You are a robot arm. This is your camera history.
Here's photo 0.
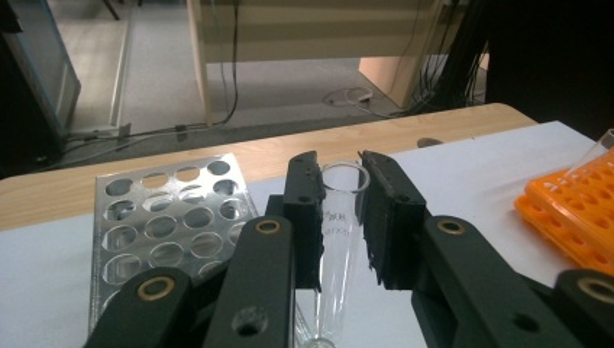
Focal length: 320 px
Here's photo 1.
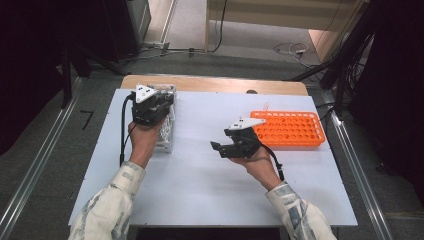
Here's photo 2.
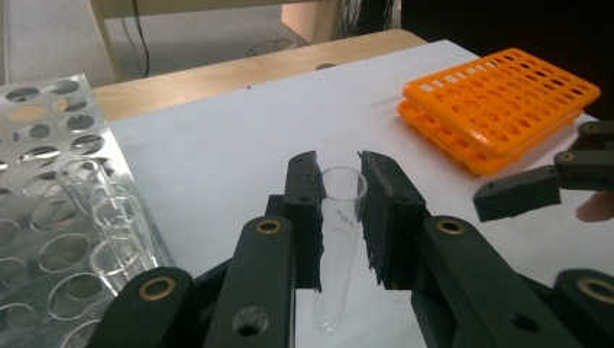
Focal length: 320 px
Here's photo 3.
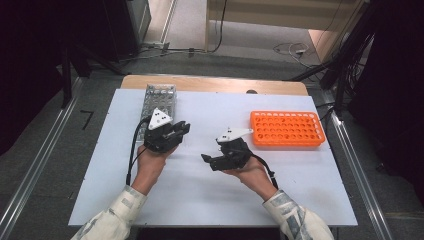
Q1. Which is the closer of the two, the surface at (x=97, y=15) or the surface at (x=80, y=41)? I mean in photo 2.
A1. the surface at (x=97, y=15)

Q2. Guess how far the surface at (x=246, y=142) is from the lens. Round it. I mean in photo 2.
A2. 0.3 metres

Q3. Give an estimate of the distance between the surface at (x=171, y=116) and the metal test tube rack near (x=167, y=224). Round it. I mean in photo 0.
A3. 1.6 metres

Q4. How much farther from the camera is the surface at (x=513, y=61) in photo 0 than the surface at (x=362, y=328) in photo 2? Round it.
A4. 1.0 metres

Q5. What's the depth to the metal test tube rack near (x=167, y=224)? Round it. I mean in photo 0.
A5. 0.2 metres

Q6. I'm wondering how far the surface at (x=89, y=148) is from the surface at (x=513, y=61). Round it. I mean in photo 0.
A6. 1.8 metres

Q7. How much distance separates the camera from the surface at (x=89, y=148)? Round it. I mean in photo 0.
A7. 1.4 metres

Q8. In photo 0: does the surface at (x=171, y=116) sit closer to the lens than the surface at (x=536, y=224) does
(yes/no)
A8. no

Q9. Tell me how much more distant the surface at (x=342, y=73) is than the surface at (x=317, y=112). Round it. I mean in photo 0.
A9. 0.5 metres

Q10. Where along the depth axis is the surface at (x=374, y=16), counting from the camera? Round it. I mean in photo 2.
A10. 1.4 metres

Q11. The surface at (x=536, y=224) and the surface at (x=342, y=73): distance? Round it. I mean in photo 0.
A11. 2.1 metres

